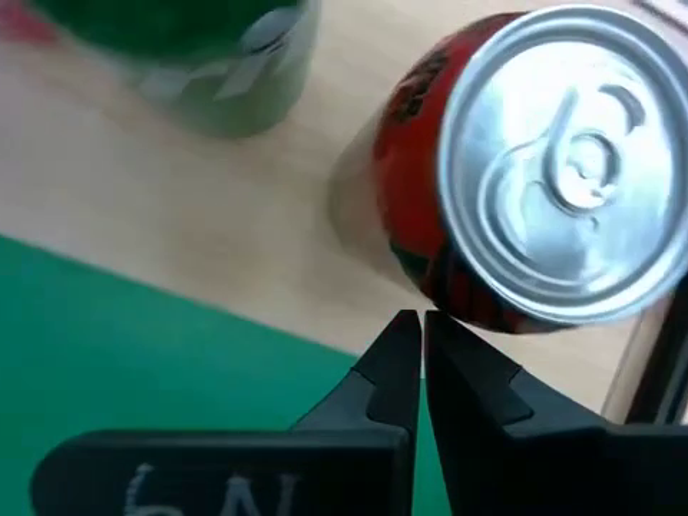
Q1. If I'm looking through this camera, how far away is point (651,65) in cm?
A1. Around 8.4 cm

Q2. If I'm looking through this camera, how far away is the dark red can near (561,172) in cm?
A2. Around 8.3 cm

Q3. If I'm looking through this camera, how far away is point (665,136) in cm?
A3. Around 8.7 cm

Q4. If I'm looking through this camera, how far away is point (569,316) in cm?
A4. Around 8.5 cm

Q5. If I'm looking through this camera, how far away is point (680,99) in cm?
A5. Around 8.5 cm

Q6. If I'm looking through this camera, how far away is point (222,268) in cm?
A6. Around 19.3 cm

